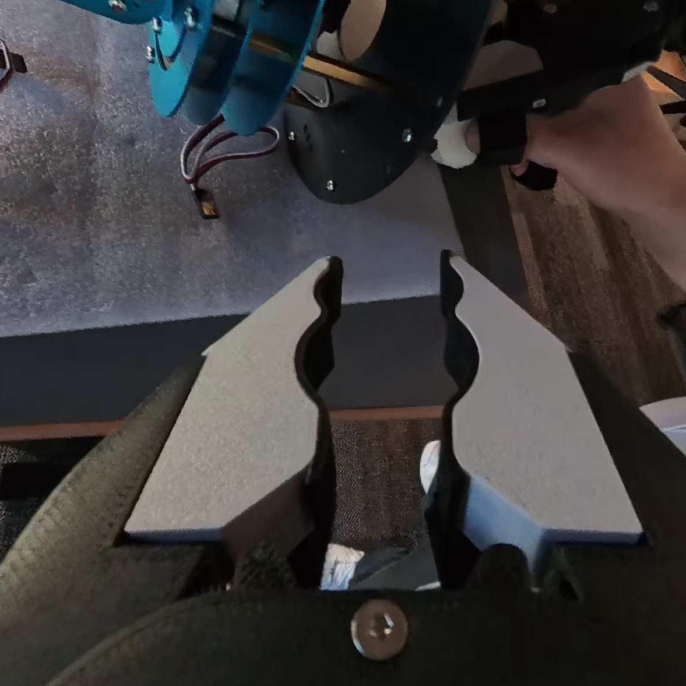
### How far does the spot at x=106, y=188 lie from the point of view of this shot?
218 millimeters

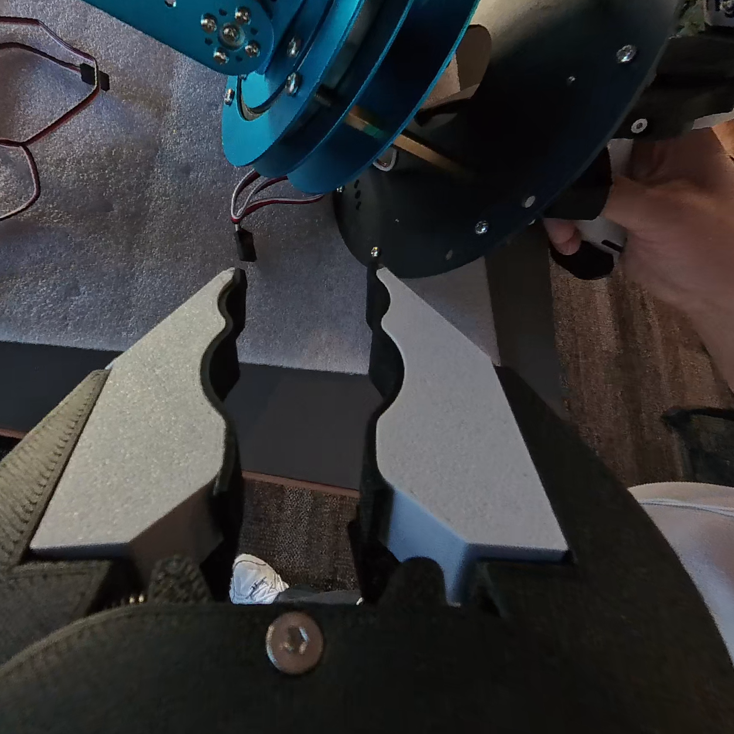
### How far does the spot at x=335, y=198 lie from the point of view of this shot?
234 millimeters

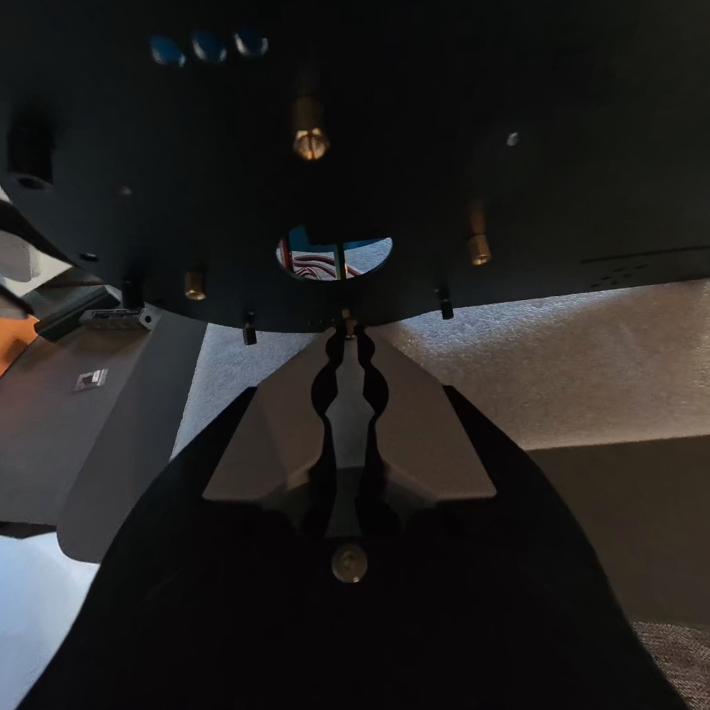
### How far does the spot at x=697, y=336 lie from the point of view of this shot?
145 millimeters

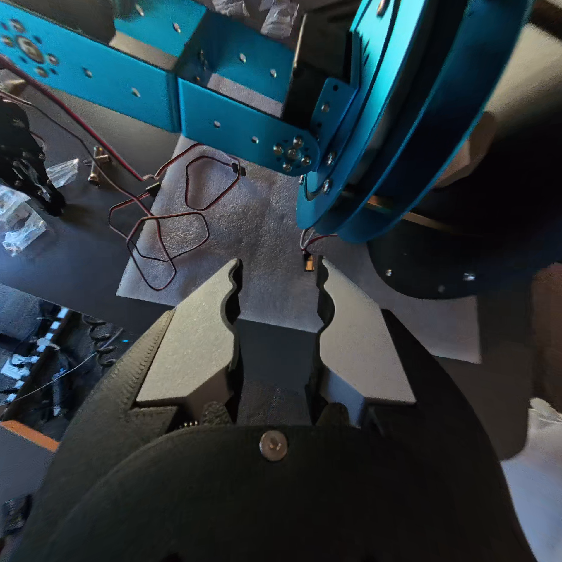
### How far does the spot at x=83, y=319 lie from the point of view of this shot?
1292 millimeters

